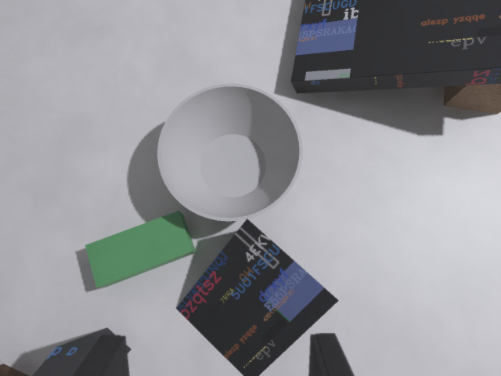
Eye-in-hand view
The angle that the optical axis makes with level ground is 76°.
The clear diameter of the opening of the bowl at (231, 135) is 111 millimetres.
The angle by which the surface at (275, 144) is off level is 56°.
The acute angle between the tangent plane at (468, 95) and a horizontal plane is 90°.
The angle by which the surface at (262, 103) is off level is 66°.
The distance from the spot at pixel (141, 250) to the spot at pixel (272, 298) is 115 millimetres.
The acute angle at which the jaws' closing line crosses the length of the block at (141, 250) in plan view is 20°.
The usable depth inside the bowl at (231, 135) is 43 millimetres.
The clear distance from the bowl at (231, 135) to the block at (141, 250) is 17 millimetres.
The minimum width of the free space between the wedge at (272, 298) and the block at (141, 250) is 19 millimetres.
